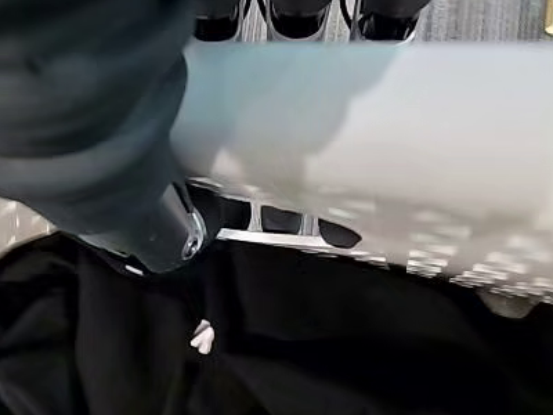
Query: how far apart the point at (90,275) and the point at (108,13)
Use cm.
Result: 15.7 centimetres
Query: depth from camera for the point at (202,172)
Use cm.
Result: 9.2 centimetres
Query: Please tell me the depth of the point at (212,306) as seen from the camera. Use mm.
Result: 169 millimetres
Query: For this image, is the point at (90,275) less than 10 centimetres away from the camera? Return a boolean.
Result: False
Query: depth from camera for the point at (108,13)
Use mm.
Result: 42 millimetres
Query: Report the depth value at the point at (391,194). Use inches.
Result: 3.3 inches
